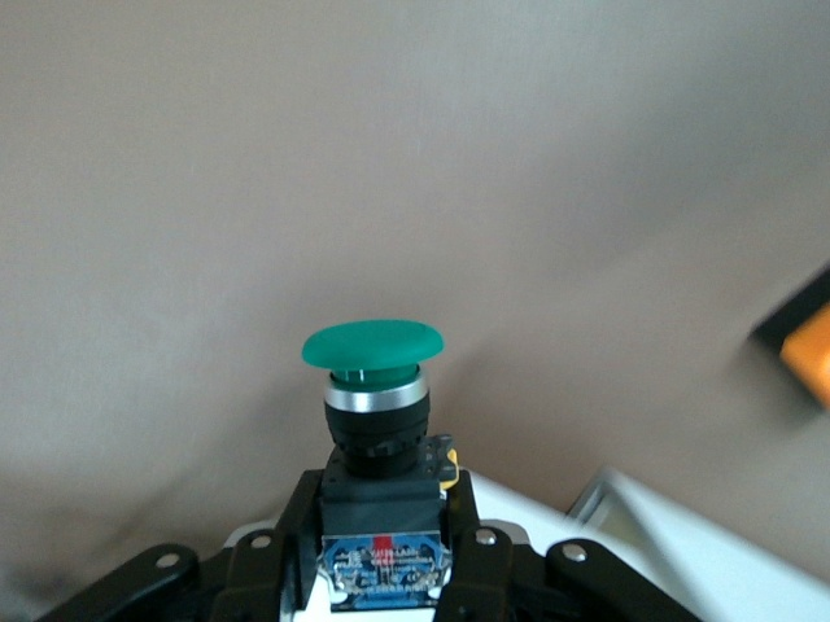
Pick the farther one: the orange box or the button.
orange box
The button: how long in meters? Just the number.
0.037
